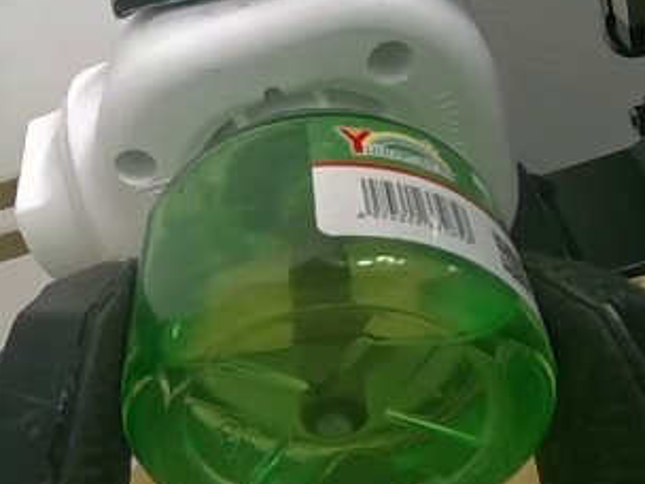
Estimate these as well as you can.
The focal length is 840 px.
The green liquid bottle near (336, 317) sits 7.6cm from the camera.
The spot at (249, 381) sits 8.0cm from the camera.
The spot at (249, 381) and the green liquid bottle near (336, 317) are 1.1cm apart.
The z-distance from the camera to the spot at (601, 468) is 7.7cm.
The distance from the camera to the spot at (465, 395) comes out to 8.3cm.
Measured from the camera, the spot at (463, 406) is 8.3cm away.
From the lens, the spot at (338, 73) is about 9.6cm away.
